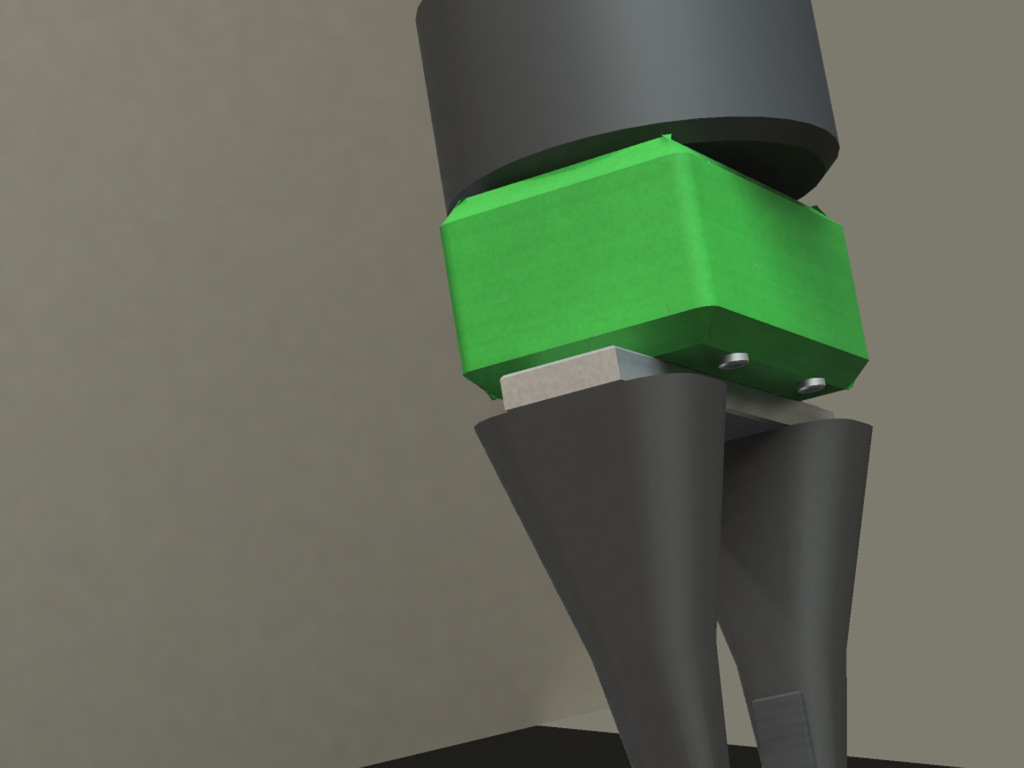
From the camera, how far is the spot at 534,331? -> approximately 0.40 m
Need depth of the spot at 151,289 from the camera. -> approximately 4.51 m
Farther one, the spot at 385,501 or the spot at 790,651? -> the spot at 385,501
If I'm looking through this camera, how far away is the spot at 305,323? -> approximately 4.85 m
As seen in the photo, which lies farther from the camera: the spot at 19,33 or the spot at 521,650? -> the spot at 521,650
